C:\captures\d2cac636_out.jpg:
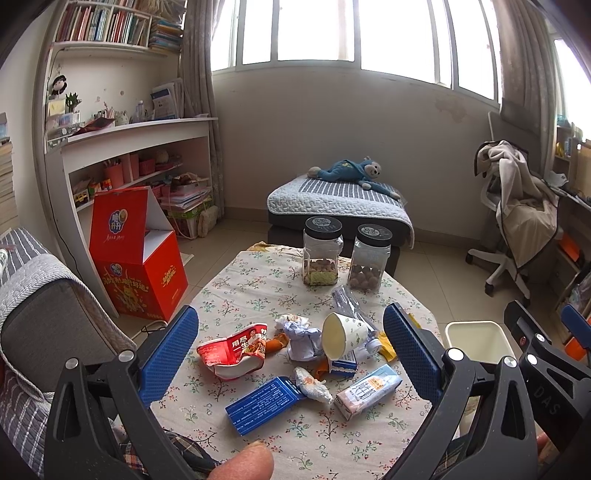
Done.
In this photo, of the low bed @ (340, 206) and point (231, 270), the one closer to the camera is point (231, 270).
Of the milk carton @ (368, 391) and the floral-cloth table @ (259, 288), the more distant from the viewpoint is the floral-cloth table.
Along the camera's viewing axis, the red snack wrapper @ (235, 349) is 38.2 centimeters out.
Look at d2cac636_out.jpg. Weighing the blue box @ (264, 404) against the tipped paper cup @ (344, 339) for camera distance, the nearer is the blue box.
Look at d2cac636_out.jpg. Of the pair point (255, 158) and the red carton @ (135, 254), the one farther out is point (255, 158).
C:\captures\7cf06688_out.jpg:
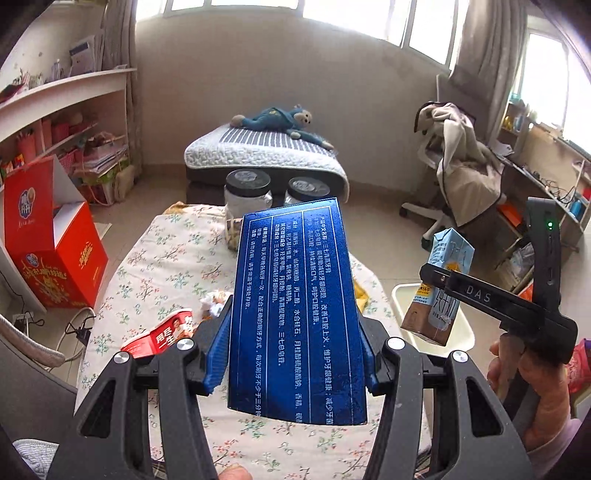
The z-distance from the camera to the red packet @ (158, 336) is 29.4 centimeters.
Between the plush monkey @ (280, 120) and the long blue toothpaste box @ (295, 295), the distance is 99.9 centimeters.
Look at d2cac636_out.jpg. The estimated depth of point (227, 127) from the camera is 134.1 centimeters.
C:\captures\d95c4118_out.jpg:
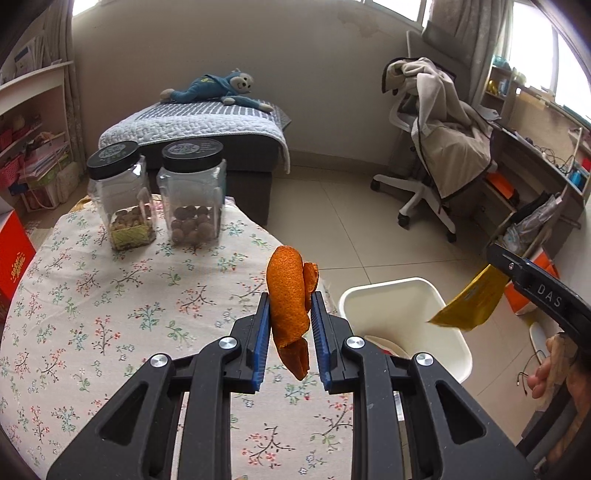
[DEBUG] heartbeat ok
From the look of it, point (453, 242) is 101.3 centimeters from the camera.
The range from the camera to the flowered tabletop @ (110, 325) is 22.8 centimeters.
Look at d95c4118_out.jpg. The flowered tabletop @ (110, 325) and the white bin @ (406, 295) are 50.8 centimeters apart.
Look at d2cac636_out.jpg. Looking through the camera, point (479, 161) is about 88.5 centimeters away.
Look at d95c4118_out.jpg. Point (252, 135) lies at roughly 52.0 centimeters from the camera.
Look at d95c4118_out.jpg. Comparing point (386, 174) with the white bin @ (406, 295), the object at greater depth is point (386, 174).
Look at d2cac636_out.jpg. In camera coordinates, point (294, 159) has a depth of 136.5 centimeters.
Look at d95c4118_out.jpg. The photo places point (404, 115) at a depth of 90.9 centimeters.
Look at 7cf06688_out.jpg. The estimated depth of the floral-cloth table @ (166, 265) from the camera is 44.8 centimeters.
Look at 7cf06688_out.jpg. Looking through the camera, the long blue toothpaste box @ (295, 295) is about 10.4 centimeters away.
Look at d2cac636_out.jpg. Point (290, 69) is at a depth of 108.7 centimeters.
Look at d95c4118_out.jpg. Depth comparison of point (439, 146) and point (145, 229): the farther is point (439, 146).
